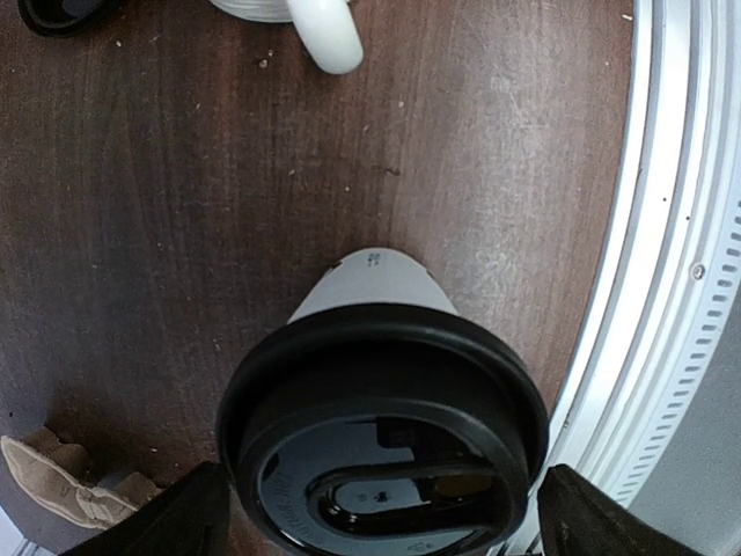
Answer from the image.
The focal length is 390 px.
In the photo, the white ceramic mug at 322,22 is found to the left of the gripper.
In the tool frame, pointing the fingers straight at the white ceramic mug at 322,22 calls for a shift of 1.9 centimeters to the left and 11.8 centimeters up.
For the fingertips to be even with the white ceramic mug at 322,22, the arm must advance 5.5 centimeters.
